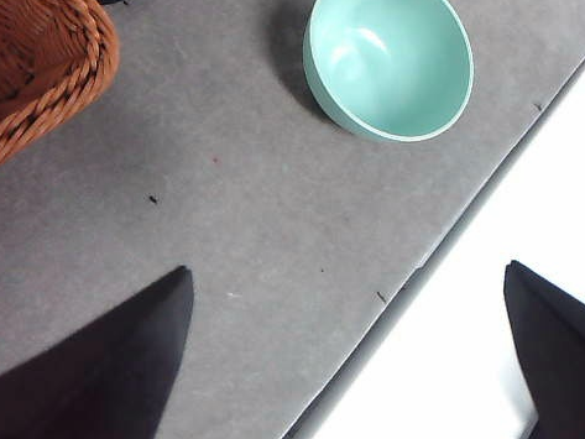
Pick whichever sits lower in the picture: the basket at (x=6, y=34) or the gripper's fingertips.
The gripper's fingertips.

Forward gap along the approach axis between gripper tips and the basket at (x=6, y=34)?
19.8 centimeters.

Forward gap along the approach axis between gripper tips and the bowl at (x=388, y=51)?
30.8 centimeters.

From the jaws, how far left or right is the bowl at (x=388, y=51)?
Right: 2.7 centimeters.

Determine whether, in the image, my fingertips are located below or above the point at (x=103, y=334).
Above.

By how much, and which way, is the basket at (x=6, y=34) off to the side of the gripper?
Left: 18.4 centimeters.

